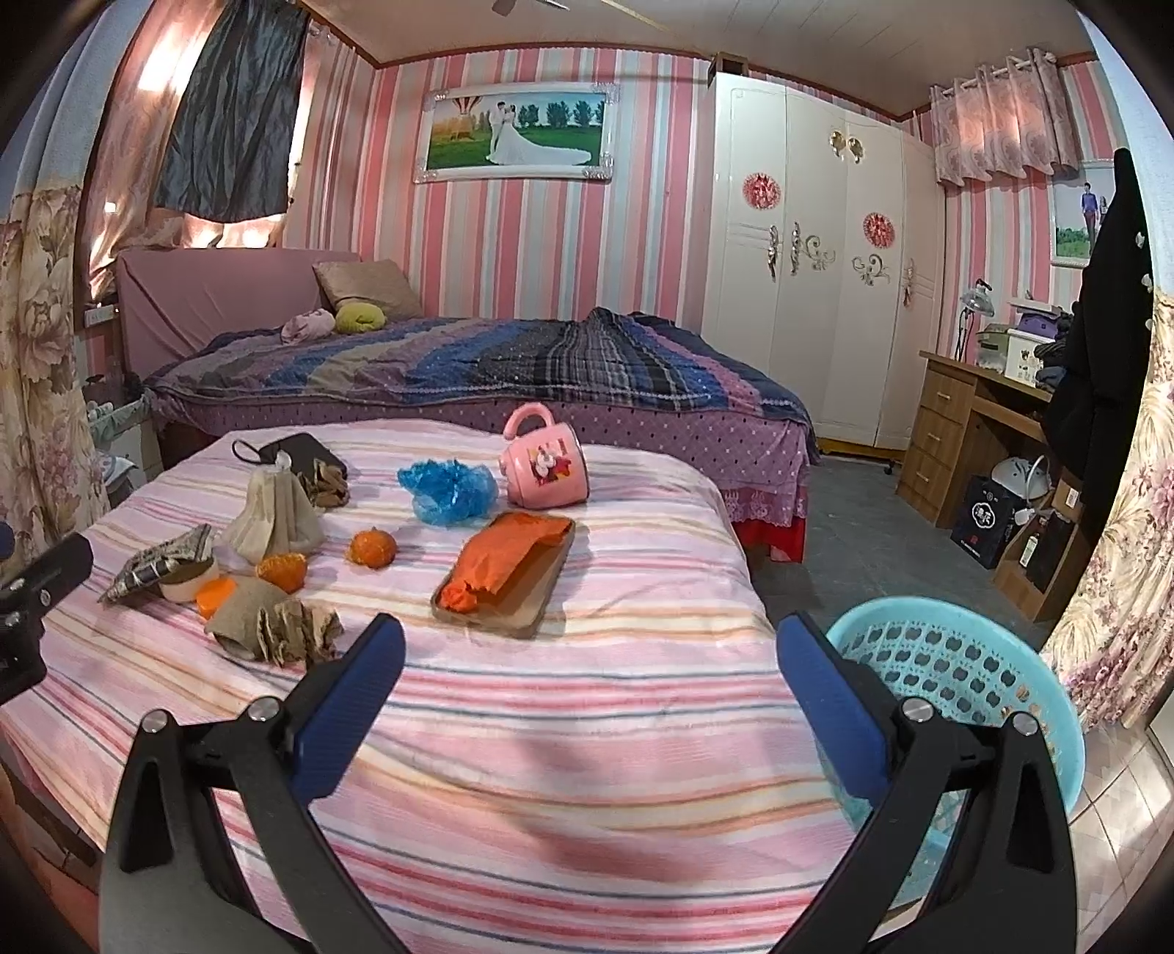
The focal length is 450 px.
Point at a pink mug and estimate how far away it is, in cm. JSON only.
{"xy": [544, 465], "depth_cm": 41.0}
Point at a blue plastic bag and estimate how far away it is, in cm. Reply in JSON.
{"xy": [450, 492], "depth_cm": 38.2}
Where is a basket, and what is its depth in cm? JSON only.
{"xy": [935, 650], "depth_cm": 29.4}
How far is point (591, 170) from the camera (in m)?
2.40
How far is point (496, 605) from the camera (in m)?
0.29
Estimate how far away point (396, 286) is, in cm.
255.5
